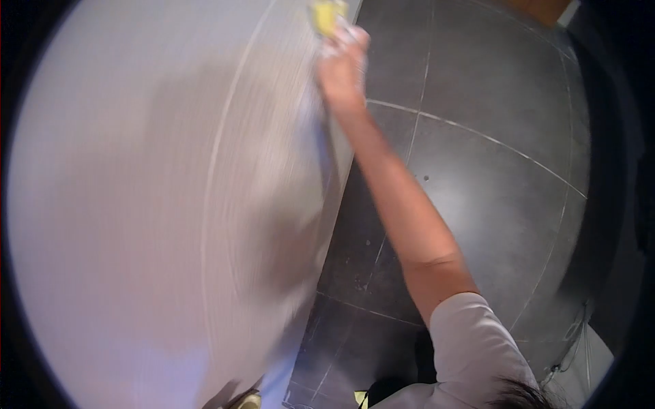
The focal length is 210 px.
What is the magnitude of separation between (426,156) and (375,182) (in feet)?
1.16

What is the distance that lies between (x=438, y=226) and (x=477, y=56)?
617mm

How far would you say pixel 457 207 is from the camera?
19.66 inches

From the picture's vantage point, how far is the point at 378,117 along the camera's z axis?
0.53 meters

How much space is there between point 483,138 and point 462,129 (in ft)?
0.23

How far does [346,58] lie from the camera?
18.8 centimetres

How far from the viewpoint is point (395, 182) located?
0.23m

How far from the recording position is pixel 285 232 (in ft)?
0.99

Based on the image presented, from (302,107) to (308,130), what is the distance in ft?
0.13

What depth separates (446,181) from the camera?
0.50m

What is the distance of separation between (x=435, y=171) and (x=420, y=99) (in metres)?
0.21

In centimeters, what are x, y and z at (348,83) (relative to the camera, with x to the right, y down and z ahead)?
(2.0, -13.1, 19.7)

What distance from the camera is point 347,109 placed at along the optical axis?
20.9 centimetres

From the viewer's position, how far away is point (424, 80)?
47.9 cm

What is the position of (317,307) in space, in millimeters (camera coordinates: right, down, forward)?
(-45, 348, 661)

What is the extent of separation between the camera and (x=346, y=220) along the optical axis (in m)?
0.60

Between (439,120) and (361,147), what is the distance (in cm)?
40.7

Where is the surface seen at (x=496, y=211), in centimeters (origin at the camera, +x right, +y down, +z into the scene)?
(47.3, 1.6, 46.2)
